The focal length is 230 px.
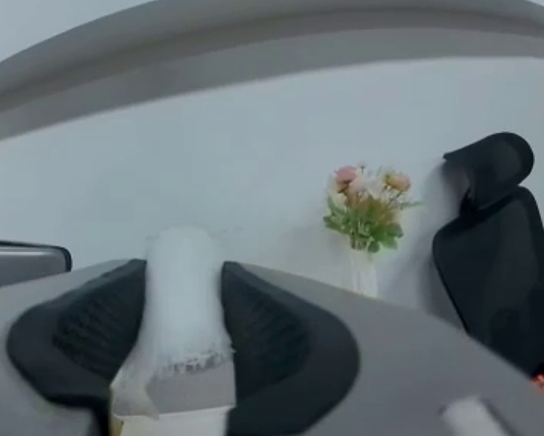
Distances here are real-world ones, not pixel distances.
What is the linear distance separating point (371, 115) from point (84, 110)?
79.6cm

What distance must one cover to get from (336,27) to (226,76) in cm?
35.4

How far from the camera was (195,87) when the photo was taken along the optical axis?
49.8cm

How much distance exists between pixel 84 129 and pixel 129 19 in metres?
0.327

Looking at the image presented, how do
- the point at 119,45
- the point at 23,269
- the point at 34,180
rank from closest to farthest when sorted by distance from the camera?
the point at 23,269 → the point at 119,45 → the point at 34,180

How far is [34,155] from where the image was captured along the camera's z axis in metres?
0.433

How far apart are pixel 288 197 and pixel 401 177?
0.257m

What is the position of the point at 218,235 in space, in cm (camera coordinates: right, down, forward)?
(-13.0, 4.7, 59.1)

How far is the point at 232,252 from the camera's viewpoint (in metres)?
0.607

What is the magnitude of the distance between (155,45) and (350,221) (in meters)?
0.630

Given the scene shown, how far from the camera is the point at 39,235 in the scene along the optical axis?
490mm

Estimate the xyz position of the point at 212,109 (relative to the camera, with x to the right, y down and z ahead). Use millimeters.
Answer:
(-136, -265, 520)

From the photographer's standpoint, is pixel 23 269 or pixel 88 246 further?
pixel 88 246

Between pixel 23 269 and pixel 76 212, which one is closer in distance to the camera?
pixel 23 269

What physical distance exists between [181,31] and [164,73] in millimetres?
123

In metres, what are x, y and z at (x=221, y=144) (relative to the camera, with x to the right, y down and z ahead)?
(-0.117, -0.176, 0.544)

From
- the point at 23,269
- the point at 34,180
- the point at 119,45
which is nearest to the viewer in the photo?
the point at 23,269

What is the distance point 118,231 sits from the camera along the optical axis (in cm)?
53.7

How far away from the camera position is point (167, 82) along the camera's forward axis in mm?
479

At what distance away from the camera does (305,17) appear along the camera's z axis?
1.686ft

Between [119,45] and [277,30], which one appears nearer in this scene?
[119,45]

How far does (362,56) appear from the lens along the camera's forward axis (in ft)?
1.874

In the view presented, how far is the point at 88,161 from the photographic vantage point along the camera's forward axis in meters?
0.478
